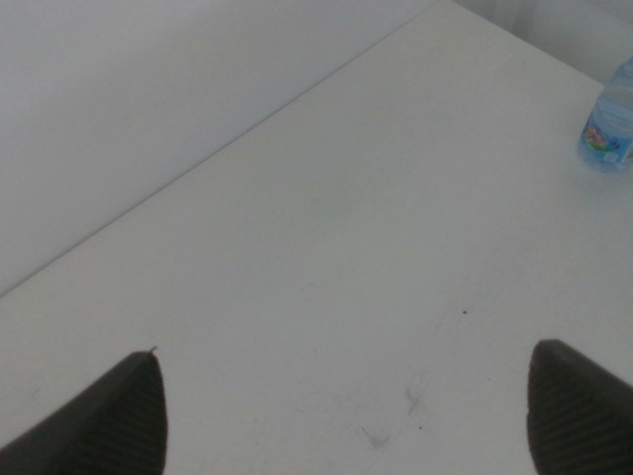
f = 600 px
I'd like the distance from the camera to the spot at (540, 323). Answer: Around 57.2 cm.
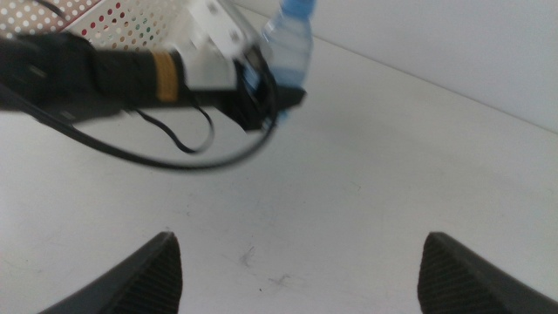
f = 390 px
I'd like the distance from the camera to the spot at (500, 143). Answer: Around 52.8 cm.
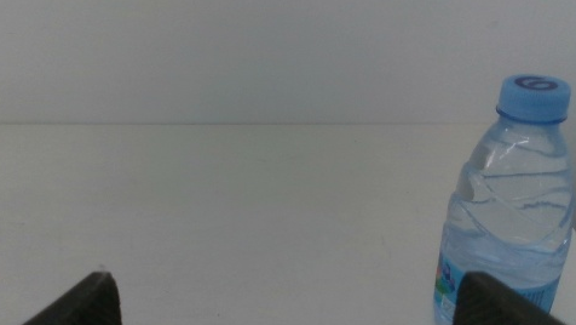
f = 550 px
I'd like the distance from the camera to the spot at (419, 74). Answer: Around 61.6 cm.
